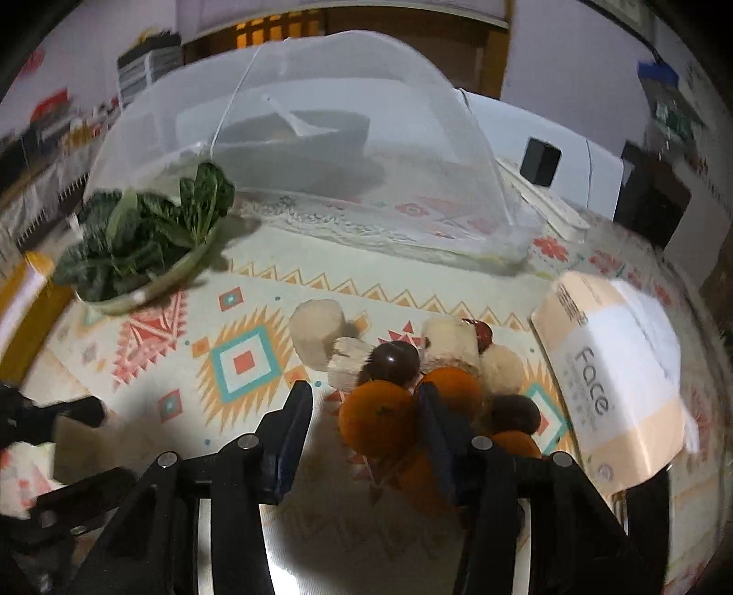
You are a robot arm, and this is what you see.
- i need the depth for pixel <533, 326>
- Roughly 18.6cm.
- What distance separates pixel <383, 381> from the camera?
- Roughly 12.6cm.
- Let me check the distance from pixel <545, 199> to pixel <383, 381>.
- Roughly 34.1cm.
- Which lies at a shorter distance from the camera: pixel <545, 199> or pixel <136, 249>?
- Pixel <136, 249>.
